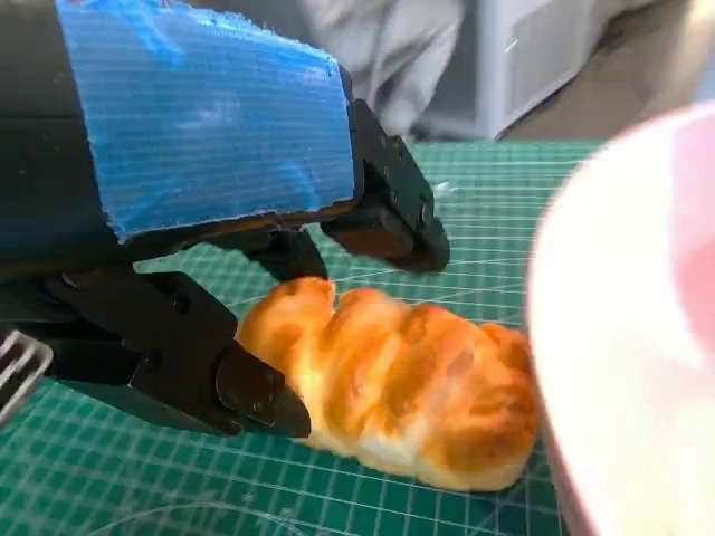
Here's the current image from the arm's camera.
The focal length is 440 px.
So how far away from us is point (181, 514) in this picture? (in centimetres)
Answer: Point (181, 514) sits about 16.1cm away.
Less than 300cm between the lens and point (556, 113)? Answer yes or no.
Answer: Yes.
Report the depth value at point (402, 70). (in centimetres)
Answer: 122.0cm, roughly.
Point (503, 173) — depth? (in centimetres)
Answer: The depth is 28.6cm.
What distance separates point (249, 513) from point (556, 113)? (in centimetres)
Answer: Best guess: 171.7cm.
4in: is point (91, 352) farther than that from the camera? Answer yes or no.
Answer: No.
